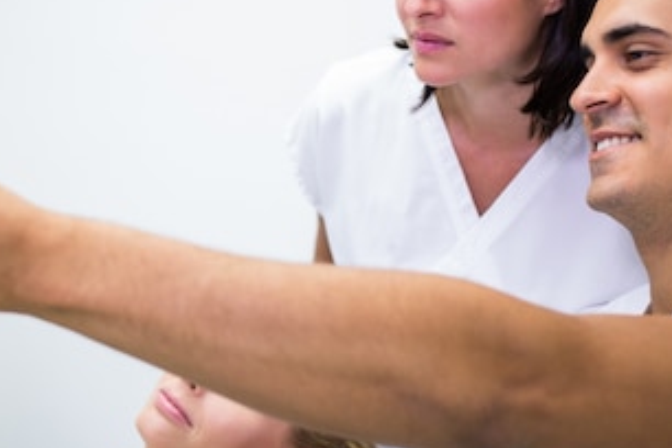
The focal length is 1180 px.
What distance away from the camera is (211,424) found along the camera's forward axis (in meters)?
1.42

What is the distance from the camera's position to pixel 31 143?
8.57 feet

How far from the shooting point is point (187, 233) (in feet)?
8.18

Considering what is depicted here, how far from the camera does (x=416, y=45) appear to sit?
1.50 meters

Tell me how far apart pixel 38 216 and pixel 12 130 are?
6.52 ft

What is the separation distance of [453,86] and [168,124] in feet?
3.21

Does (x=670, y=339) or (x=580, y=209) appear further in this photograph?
(x=580, y=209)

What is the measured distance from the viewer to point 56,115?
2.58 metres

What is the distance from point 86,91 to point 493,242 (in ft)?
4.11

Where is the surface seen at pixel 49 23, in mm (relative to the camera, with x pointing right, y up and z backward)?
(-636, 447, -2559)

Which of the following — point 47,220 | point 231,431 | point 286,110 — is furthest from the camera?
point 286,110

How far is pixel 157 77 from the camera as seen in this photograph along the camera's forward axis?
2.48 metres

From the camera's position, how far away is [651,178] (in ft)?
3.90

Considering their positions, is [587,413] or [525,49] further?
[525,49]

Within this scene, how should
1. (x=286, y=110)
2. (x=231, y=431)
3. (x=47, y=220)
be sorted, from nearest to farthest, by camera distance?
(x=47, y=220)
(x=231, y=431)
(x=286, y=110)

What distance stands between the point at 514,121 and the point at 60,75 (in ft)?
4.22

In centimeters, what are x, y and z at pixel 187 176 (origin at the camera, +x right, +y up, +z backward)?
(-31, 10, -248)

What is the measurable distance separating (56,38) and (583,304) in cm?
145

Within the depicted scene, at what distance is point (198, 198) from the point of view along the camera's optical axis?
247 centimetres

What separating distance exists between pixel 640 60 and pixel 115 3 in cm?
152

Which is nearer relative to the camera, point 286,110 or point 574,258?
point 574,258

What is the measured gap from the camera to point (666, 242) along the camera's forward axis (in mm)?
1232

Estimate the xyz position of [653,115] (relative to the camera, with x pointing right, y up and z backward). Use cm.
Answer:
(31, 11, -119)
